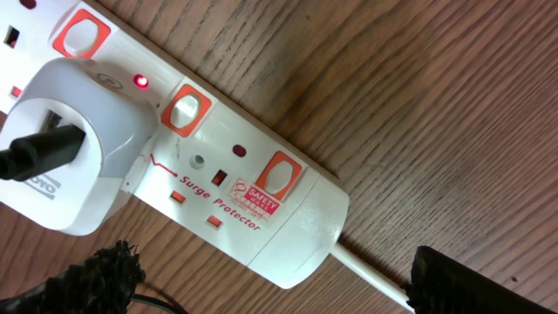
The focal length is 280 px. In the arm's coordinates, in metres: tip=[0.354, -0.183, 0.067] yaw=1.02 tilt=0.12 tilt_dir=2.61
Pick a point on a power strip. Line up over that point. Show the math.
Power strip: at (235, 184)
Where the gripper would land: (277, 197)
Offset right in the image ≈ -0.020 m
Offset up in the image ≈ 0.006 m
Image right, in the arm's axes = (cos(yaw), sin(yaw)) = (cos(1.02), sin(1.02)) = (0.523, 0.852)
Image up, in the arm's axes = (-sin(yaw), cos(yaw)) = (-0.852, 0.523)
Move = offset right * image right + offset up * image up = -0.020 * (0.523, 0.852) + 0.006 * (-0.852, 0.523) = (-0.016, -0.014) m
Goal = tip + move = (0.354, -0.183) + (-0.016, -0.014) = (0.338, -0.197) m
Length of the move = sqrt((-0.016)^2 + (-0.014)^2) = 0.021 m
Lined up to begin with (within 0.02 m)? 0.021 >= 0.02, so no
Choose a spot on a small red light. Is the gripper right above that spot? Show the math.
Small red light: at (140, 79)
Where the gripper would land: (277, 197)
Offset right in the image ≈ -0.062 m
Offset up in the image ≈ 0.056 m
Image right, in the arm's axes = (cos(yaw), sin(yaw)) = (cos(1.02), sin(1.02)) = (0.523, 0.852)
Image up, in the arm's axes = (-sin(yaw), cos(yaw)) = (-0.852, 0.523)
Move = offset right * image right + offset up * image up = -0.062 * (0.523, 0.852) + 0.056 * (-0.852, 0.523) = (-0.080, -0.024) m
Goal = tip + move = (0.354, -0.183) + (-0.080, -0.024) = (0.274, -0.207) m
Length of the move = sqrt((-0.080)^2 + (-0.024)^2) = 0.084 m
Lined up (within 0.02 m)? 0.084 >= 0.02, so no
